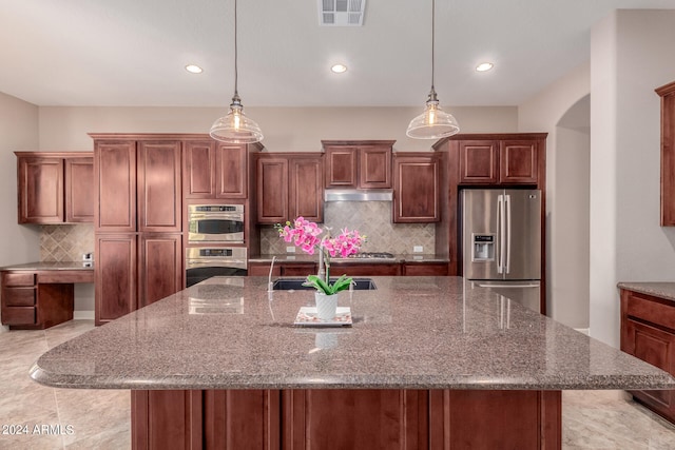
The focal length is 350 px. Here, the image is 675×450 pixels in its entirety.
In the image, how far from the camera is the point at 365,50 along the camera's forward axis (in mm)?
3213

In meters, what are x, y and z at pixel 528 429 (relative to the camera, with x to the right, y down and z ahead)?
(0.68, 0.73, 1.24)

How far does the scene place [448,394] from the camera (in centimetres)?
125

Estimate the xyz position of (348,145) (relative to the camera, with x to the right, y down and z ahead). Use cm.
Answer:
(14, -100, 441)

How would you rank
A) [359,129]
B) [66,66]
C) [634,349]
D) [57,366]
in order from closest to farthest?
[57,366] → [634,349] → [66,66] → [359,129]

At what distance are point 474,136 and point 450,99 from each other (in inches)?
30.6

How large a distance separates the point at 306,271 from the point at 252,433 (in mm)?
2862

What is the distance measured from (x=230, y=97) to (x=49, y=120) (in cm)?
264

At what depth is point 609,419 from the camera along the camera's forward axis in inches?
93.5

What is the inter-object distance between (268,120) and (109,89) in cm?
189

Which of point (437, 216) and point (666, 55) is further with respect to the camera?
point (437, 216)

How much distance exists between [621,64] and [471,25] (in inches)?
44.9

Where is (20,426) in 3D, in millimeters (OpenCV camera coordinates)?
(-2110, 1341, 2326)

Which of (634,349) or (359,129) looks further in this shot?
(359,129)

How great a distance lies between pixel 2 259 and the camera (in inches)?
169

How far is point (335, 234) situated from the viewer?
4.84 m

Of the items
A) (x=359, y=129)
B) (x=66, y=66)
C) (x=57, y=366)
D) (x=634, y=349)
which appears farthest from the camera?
(x=359, y=129)

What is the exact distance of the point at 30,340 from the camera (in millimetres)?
4012

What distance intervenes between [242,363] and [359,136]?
13.4 ft

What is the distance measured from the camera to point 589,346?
126 cm

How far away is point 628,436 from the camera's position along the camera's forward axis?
219cm

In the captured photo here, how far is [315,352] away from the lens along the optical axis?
1.21 m

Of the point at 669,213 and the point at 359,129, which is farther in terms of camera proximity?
the point at 359,129
